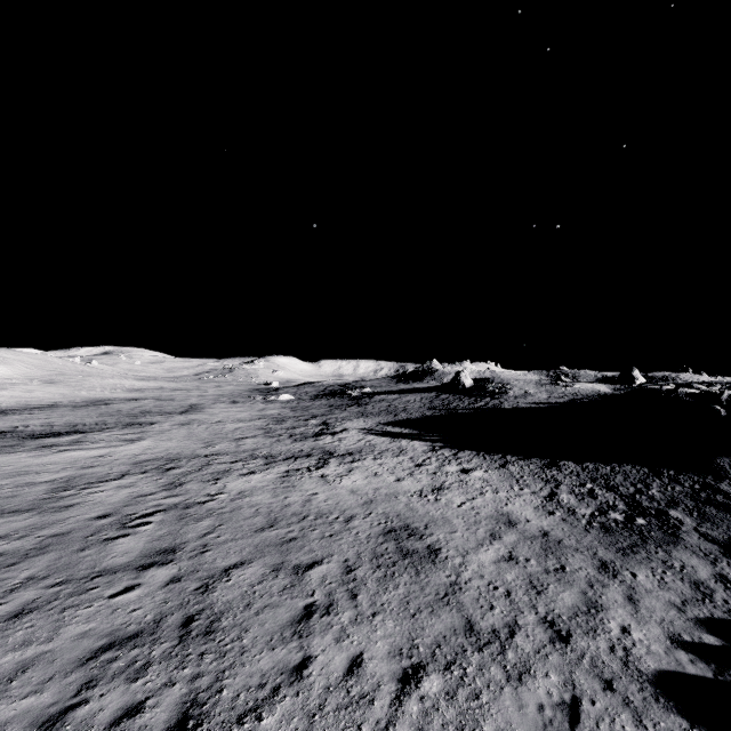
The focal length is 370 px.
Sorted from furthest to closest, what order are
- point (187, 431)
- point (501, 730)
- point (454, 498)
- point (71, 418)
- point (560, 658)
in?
point (71, 418) > point (187, 431) > point (454, 498) > point (560, 658) > point (501, 730)

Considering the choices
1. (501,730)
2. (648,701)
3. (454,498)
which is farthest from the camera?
(454,498)

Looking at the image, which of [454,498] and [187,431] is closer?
[454,498]

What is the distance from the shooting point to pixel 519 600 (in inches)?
400

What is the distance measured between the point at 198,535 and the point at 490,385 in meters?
56.5

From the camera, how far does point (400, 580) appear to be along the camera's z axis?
35.7 ft

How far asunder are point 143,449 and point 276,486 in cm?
1317

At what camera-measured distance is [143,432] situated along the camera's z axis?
1288 inches

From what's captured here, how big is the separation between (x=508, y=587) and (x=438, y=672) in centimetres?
421

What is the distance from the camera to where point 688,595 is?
1063 cm

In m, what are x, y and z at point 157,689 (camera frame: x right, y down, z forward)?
(-3.92, 6.09, 6.87)

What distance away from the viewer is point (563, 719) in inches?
261

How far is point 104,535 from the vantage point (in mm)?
12914

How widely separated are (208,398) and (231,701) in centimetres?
7126

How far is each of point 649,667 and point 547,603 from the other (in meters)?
2.43

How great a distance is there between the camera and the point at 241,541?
12.9 m

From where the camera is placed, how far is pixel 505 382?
64125mm

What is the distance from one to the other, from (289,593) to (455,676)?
184 inches

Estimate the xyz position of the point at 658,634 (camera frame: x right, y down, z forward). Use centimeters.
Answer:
(720, 661, 898)

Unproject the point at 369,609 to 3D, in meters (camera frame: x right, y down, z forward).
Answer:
(0.10, 6.33, 9.49)

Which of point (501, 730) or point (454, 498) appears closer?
point (501, 730)

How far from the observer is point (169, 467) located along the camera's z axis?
21.8 metres

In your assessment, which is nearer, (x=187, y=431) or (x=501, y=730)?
(x=501, y=730)
